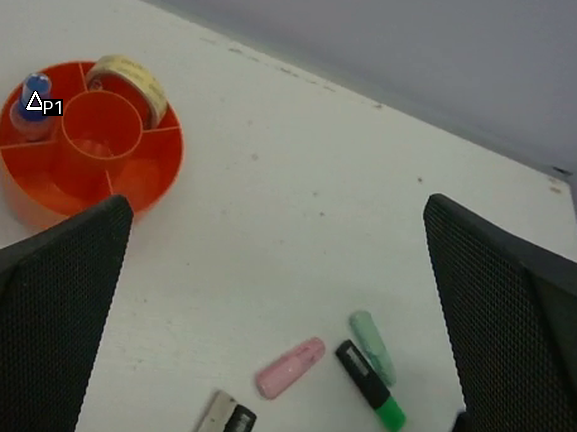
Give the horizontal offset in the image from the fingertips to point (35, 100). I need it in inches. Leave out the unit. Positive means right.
-7
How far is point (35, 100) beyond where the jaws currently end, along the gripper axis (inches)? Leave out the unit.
7
